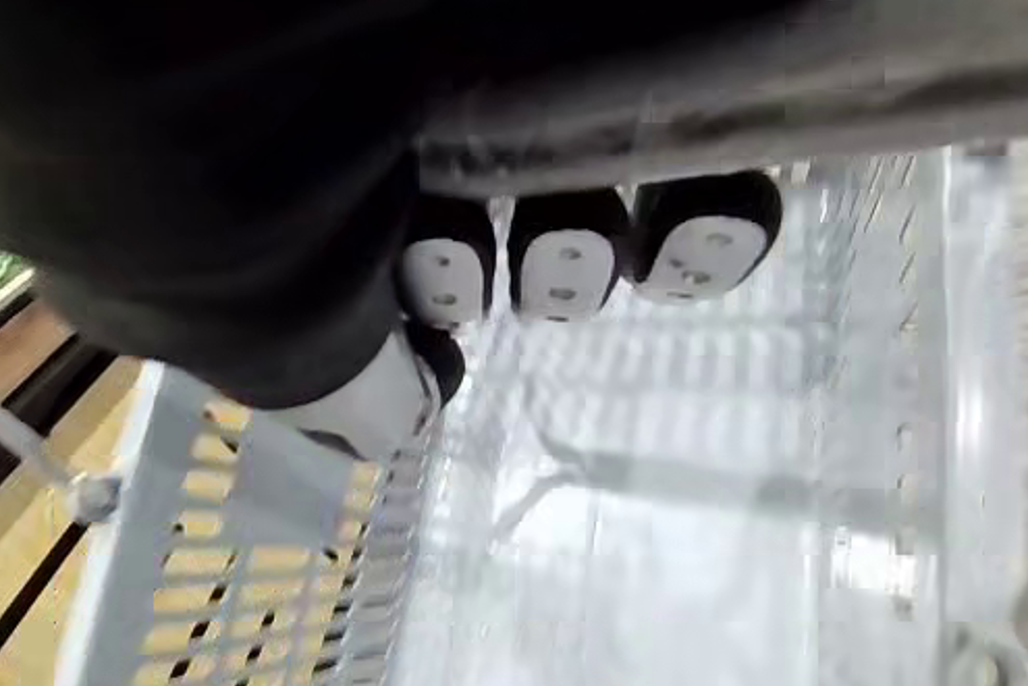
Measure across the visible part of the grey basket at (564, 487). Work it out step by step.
Real size ≈ 23.3 cm
Endpoints: (123, 487), (1018, 487)
Size in the image = 1018 - 123 = 895 px
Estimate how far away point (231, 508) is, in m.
0.252
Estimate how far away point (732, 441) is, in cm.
30.6
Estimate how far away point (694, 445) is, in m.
0.314
